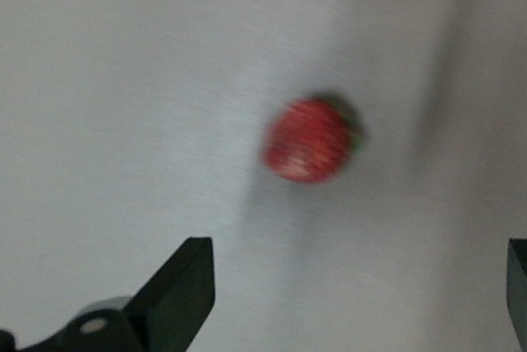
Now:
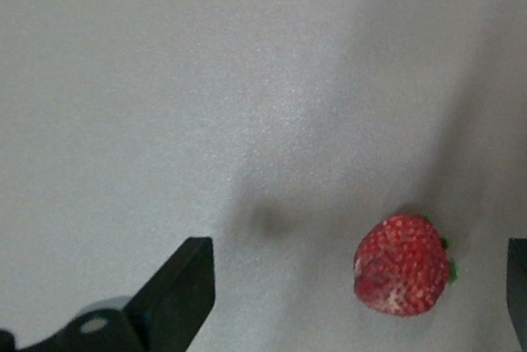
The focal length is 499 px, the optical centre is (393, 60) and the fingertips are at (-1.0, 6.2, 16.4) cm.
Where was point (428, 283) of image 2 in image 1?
[329, 150]
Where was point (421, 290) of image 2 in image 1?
[324, 156]
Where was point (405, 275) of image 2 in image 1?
[307, 144]
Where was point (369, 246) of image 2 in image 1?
[273, 126]
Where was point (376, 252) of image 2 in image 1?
[279, 130]
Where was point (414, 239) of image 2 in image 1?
[315, 118]
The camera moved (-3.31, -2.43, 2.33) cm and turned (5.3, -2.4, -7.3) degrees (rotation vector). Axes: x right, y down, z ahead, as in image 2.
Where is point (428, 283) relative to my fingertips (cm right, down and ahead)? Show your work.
In image 1: (329, 150)
Lens distortion: small
With the camera's turn undone = (329, 150) rotated by (-5.3, 2.4, 7.3) degrees = (335, 190)
Parallax in x = 335 - 428 = -93 px
Pixels from centre = 335 - 393 = -58 px
Depth = (focal length * move right - pixels from centre * move ahead) / parallax = (499 * (-3.31) - (-58) * 2.33) / (-93) = (-1651.69 - (-135.14)) / (-93) = -1516.55 / (-93) = 16.3 cm
Right of the camera = (x - centre x) * depth / focal length = (428 - 393) * 16.3 / 499 = 1.1 cm
Down from the camera = (y - centre y) * depth / focal length = (283 - 60) * 16.3 / 499 = 7.3 cm
Offset = (right, down, depth) - fingertips = (1.1, 7.3, 16.3) - (-1.0, 6.2, 16.4) = (2.1, 1.1, -0.1) cm
Between the fingers? maybe
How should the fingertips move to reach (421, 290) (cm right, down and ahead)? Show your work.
In image 1: (324, 156)
Lens distortion: small
With the camera's turn undone = (324, 156) rotated by (-5.3, 2.4, 7.3) degrees = (329, 196)
Parallax in y = 196 - 290 = -94 px
Pixels from centre = 196 - 60 = 136 px
Depth = (focal length * move down - pixels from centre * move ahead) / parallax = (499 * (-2.43) - 136 * 2.33) / (-94) = (-1212.57 - 316.88) / (-94) = -1529.45 / (-94) = 16.3 cm
Right of the camera = (x - centre x) * depth / focal length = (421 - 393) * 16.3 / 499 = 0.9 cm
Down from the camera = (y - centre y) * depth / focal length = (290 - 60) * 16.3 / 499 = 7.5 cm
Offset = (right, down, depth) - fingertips = (0.9, 7.5, 16.3) - (-1.0, 6.2, 16.4) = (1.9, 1.3, -0.1) cm
Between the fingers? maybe
